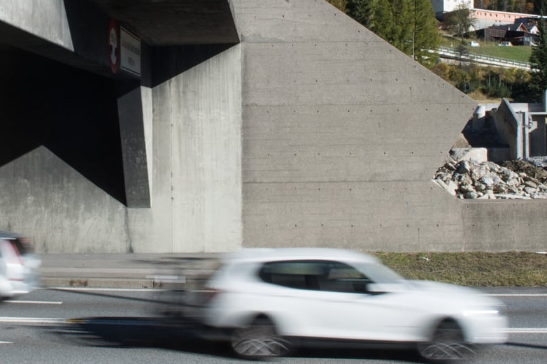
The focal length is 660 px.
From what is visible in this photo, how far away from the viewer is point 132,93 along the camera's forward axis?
17197 millimetres

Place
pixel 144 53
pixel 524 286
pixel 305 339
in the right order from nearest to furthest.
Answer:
pixel 305 339 < pixel 524 286 < pixel 144 53

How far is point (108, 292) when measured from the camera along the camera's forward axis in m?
13.9

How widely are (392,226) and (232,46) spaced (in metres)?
6.63

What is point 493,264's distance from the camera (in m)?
16.4

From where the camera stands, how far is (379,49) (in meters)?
18.1

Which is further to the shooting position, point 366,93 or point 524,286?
point 366,93

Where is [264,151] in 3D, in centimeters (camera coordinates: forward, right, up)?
(1818, -24, 83)

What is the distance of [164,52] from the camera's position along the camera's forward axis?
1824cm

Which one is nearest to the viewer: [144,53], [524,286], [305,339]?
[305,339]

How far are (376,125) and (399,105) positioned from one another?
2.68ft

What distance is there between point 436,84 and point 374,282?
35.8 feet

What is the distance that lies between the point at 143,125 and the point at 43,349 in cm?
929

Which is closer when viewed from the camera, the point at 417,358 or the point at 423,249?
the point at 417,358

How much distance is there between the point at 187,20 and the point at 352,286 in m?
9.07

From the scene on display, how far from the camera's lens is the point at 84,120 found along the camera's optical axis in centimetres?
1830

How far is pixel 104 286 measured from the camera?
576 inches

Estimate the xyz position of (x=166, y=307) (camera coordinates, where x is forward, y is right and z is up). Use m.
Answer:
(8.72, -1.43, -1.68)

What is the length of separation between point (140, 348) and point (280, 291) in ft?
7.57

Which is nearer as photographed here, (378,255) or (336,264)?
(336,264)

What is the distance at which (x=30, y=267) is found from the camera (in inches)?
486

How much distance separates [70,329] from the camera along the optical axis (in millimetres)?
10212

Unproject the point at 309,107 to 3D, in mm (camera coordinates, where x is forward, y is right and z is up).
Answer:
(18195, 994, 2045)
